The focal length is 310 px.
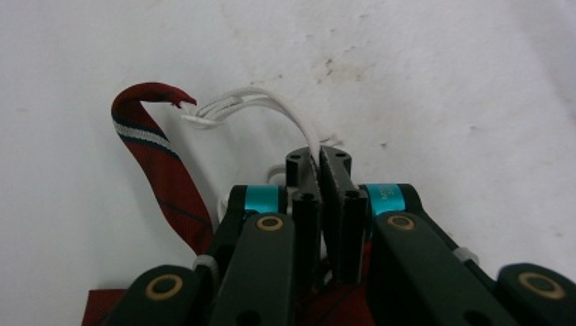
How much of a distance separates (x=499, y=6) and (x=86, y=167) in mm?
192

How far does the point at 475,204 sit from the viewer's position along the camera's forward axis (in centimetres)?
12.3

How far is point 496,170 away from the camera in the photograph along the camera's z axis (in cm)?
12.5

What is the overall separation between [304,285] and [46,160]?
118 mm

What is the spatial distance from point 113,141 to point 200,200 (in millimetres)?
56

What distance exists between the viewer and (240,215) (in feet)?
0.267

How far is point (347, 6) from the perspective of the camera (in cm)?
13.9

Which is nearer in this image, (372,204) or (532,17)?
(372,204)

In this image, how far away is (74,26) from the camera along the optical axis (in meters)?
0.138

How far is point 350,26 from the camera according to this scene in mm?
137

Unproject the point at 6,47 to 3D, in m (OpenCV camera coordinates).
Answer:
(-0.126, -0.052, 0.136)

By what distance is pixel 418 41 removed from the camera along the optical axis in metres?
0.136

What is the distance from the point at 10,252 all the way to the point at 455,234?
17.5cm

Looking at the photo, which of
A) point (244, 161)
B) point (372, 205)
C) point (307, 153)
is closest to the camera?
point (372, 205)

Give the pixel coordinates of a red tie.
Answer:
[156,168]

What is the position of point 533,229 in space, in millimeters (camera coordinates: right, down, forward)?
(95, 26, 121)

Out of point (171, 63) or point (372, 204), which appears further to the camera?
point (171, 63)

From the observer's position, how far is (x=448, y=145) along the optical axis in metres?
0.127
